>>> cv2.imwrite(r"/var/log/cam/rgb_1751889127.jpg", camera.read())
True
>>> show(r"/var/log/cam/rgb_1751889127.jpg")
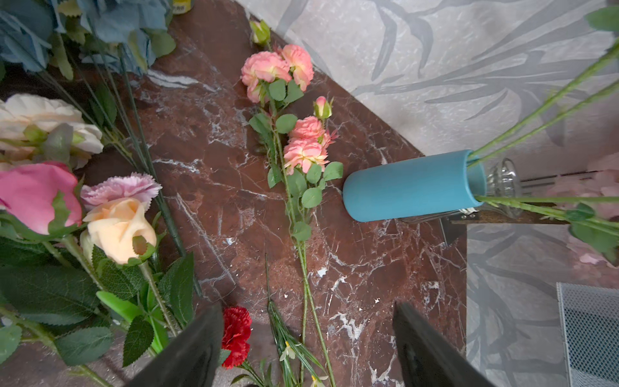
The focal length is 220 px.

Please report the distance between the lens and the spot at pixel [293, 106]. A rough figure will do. 16 inches
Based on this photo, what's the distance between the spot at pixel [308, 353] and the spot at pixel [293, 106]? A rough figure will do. 16 inches
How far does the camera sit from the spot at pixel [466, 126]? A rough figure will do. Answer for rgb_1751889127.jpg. 22 inches
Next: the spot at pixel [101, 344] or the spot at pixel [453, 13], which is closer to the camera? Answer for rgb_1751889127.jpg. the spot at pixel [101, 344]
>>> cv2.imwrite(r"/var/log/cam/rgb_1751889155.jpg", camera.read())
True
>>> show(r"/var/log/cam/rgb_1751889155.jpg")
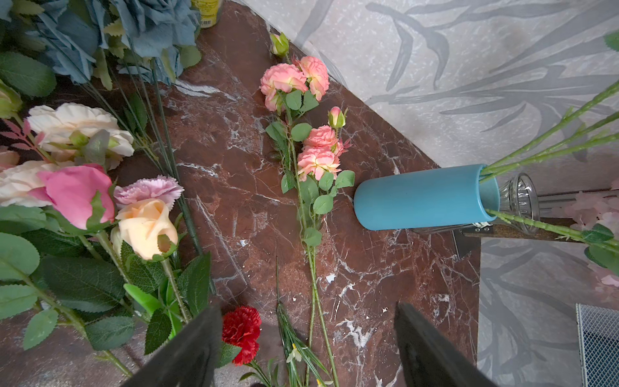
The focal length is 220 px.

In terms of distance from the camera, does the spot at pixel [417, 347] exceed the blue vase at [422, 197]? no
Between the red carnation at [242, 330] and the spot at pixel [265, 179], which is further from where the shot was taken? the spot at pixel [265, 179]
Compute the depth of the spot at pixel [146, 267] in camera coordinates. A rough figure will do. 9 inches
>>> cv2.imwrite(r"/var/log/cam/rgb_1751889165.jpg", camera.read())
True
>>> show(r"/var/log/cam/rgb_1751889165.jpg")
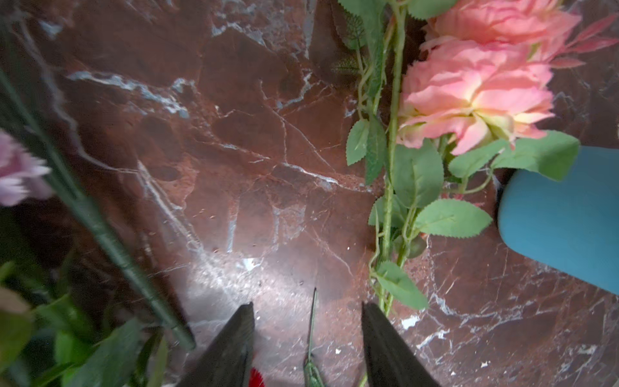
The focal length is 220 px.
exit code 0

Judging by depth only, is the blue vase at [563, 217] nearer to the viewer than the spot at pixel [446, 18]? no
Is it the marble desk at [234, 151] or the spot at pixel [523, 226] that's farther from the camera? the spot at pixel [523, 226]
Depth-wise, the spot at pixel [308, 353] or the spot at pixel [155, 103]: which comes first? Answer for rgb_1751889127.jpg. the spot at pixel [155, 103]
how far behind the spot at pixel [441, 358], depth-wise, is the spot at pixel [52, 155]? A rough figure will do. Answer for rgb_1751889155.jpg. 6 inches
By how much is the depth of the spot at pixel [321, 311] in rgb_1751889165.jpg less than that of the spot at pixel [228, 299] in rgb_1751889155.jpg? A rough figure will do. 5 inches
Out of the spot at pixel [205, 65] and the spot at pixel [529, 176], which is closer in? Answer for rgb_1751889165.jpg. the spot at pixel [205, 65]
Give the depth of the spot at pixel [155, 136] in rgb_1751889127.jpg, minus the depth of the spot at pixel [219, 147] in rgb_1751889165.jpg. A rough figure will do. 6 inches
